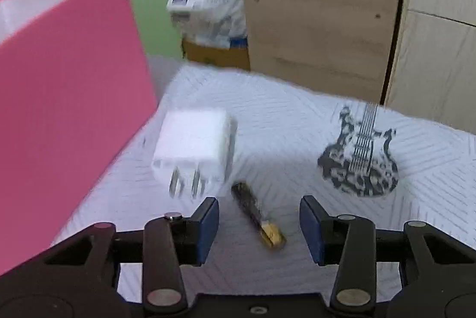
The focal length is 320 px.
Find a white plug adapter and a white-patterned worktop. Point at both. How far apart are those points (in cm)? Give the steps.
White plug adapter: pixel (195, 149), depth ≈ 17.8 cm
White-patterned worktop: pixel (452, 200), depth ≈ 16.6 cm
Gap across the image ≈ 15.7 cm
Depth gap = 17.8 - 16.6 = 1.2 cm
Distance = √(gap across the image² + depth gap²) = √(15.7² + 1.2²) = 15.7 cm
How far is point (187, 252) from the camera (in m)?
0.093
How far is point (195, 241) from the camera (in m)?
0.094
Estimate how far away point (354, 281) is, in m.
0.062
